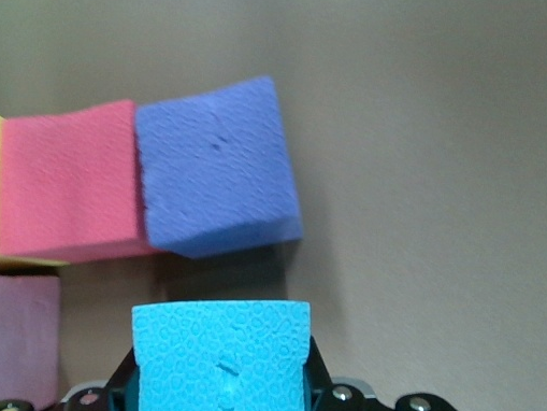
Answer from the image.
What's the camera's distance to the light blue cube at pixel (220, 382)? roughly 13.0 cm
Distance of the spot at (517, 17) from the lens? roughly 22.3 cm
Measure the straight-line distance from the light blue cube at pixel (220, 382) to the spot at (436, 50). roughly 19.6 cm
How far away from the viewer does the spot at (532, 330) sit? roughly 19.2 cm
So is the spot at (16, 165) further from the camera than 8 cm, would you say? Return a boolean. true
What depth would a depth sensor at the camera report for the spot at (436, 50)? roughly 22.3 cm
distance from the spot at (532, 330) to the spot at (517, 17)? roughly 15.9 cm
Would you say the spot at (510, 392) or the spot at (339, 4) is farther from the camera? the spot at (339, 4)
